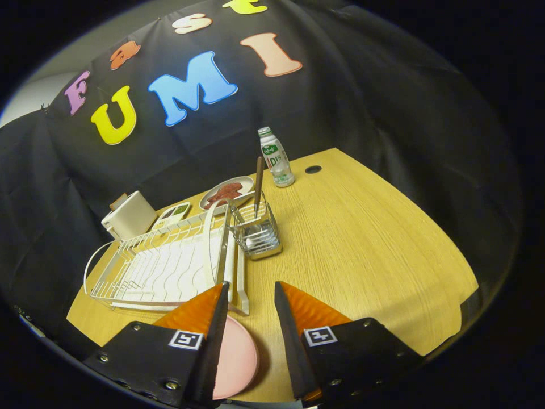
Operator: 1100 millimeters — is the small tray at x=172, y=215 closer than that to the camera?
[a] No
[b] Yes
Robot: b
Operator: From where this photo was taken, how far away is the green label at x=271, y=149?
[a] 230 millimeters
[b] 473 millimeters
[c] 330 millimeters
Robot: b
Operator: How far away does point x=342, y=241 sit from the point where this was shot?
[a] 296 millimeters
[b] 1175 millimeters
[c] 589 millimeters
Robot: a
